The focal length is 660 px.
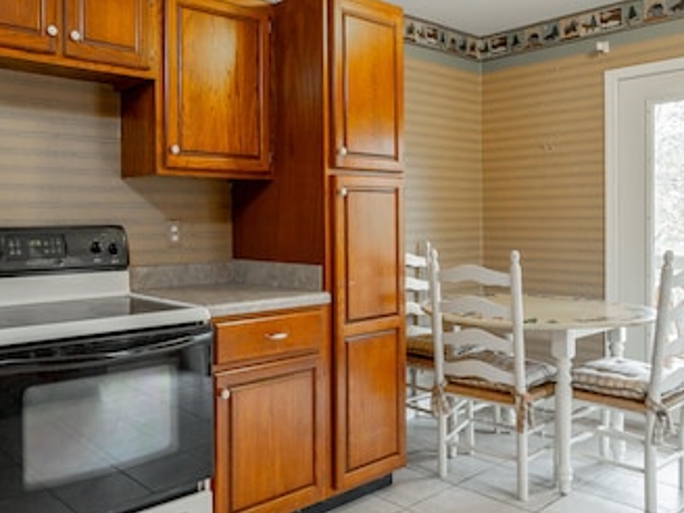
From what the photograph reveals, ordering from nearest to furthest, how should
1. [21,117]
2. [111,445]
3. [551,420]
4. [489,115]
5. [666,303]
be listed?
1. [111,445]
2. [21,117]
3. [666,303]
4. [551,420]
5. [489,115]

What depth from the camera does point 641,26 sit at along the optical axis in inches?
162

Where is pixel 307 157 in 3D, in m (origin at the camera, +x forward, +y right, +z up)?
(2.80, -0.16, 0.42)

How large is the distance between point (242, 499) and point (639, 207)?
295 centimetres

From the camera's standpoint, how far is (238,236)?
125 inches

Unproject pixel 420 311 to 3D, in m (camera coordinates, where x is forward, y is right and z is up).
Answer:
(3.47, 0.38, -0.28)

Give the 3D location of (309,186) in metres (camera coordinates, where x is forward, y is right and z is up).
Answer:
(2.80, -0.15, 0.29)

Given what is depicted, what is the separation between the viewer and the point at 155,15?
2.49m

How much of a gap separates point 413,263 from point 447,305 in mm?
717

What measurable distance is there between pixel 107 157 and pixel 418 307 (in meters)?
1.74

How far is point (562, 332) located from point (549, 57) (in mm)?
2236

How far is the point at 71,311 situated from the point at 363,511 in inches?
60.9

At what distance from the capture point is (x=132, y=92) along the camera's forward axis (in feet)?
8.76

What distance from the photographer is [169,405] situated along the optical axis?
217 cm

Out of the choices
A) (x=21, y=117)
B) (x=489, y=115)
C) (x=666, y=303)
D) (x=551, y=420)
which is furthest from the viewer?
(x=489, y=115)

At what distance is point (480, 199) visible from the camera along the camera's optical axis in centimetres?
489

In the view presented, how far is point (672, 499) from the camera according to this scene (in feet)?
10.5

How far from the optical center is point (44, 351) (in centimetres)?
181

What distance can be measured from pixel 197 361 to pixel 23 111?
3.98 ft

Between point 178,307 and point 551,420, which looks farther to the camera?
point 551,420

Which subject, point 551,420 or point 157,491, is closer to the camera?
point 157,491

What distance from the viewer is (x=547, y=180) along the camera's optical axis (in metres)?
4.56

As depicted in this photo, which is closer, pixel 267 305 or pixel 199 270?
pixel 267 305
